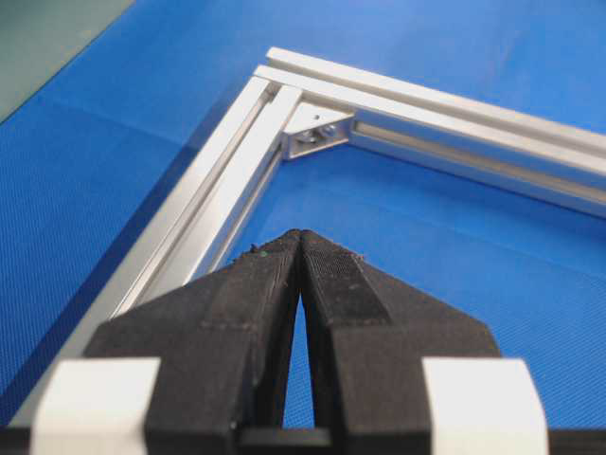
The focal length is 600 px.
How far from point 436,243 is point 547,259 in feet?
0.169

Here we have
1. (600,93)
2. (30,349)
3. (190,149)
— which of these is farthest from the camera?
(600,93)

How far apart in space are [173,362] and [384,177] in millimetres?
241

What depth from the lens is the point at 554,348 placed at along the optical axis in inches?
9.69

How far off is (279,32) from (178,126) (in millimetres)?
105

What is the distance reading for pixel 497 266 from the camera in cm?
27.1

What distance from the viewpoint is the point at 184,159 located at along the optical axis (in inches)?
11.77

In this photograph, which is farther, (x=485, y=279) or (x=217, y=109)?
(x=217, y=109)

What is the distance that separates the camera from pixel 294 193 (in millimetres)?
290

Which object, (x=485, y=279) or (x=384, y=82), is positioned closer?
(x=485, y=279)

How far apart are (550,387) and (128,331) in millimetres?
205

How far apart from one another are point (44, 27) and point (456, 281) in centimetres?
27.7

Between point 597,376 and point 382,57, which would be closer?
point 597,376

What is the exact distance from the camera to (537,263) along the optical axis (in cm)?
27.4

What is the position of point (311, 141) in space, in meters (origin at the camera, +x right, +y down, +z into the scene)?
(0.009, -0.041, 0.298)

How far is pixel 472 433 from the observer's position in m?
0.062

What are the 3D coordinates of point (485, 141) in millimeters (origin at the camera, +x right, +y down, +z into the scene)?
(92, -39, 288)

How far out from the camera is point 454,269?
10.54 inches

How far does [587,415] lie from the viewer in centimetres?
22.9

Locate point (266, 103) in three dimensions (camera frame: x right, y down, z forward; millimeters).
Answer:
(-13, -60, 304)

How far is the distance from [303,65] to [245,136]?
2.18 inches

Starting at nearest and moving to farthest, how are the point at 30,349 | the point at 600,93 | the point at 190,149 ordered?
the point at 30,349, the point at 190,149, the point at 600,93

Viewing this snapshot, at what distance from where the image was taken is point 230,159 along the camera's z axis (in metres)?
0.272
